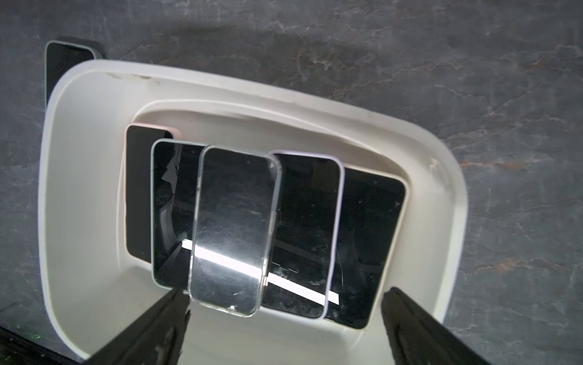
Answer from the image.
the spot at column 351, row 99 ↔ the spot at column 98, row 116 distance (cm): 26
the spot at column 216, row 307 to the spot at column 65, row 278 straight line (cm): 16
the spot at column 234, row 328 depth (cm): 27
